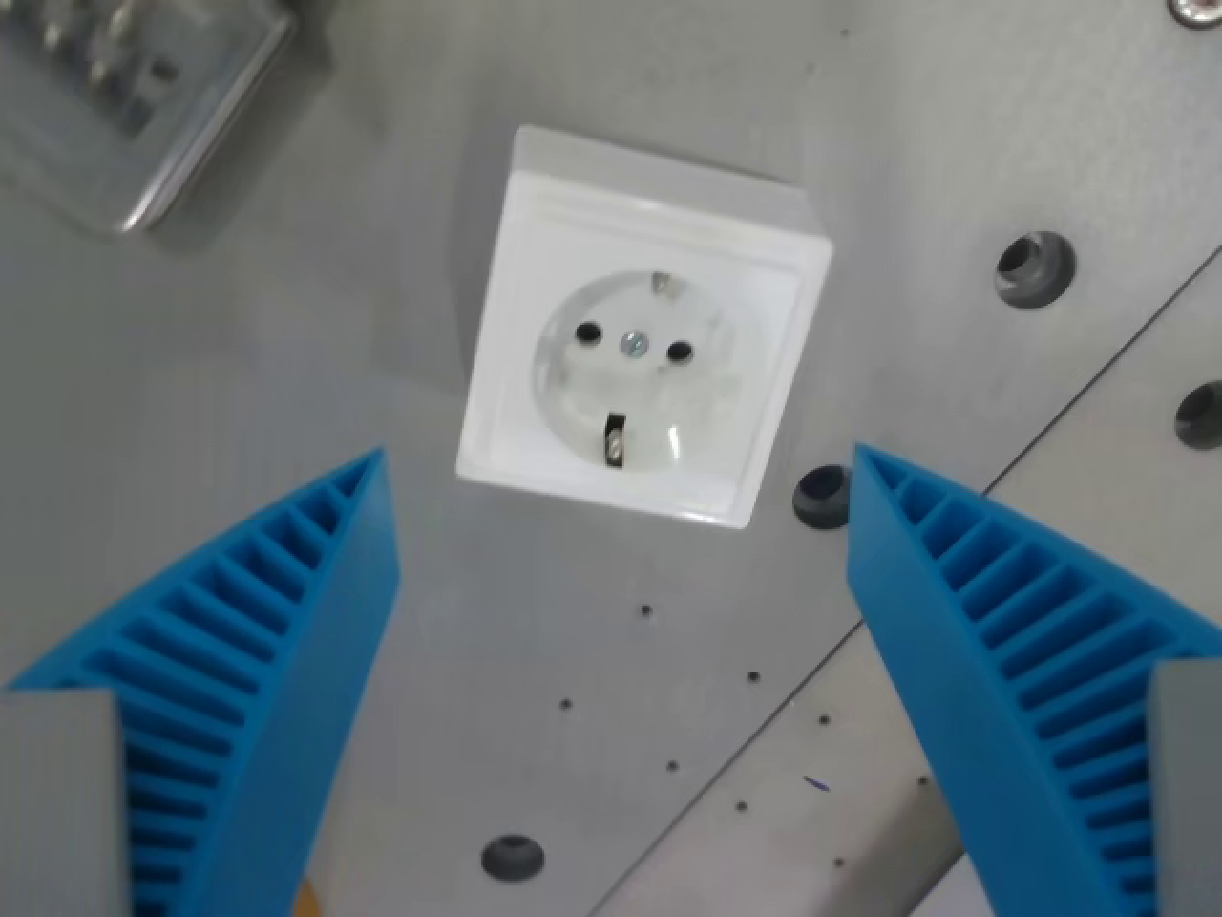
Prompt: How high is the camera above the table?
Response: 25.6 centimetres

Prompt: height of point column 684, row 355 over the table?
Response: 3.4 centimetres

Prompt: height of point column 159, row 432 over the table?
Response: 0.0 centimetres

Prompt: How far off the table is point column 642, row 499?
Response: 5.1 centimetres

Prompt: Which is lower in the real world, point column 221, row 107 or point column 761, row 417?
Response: Point column 221, row 107

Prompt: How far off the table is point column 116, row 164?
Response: 1.6 centimetres

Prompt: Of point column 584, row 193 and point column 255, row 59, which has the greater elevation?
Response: Point column 584, row 193

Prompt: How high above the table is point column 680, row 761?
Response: 0.0 centimetres

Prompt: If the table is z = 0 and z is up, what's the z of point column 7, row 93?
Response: 1.7 centimetres

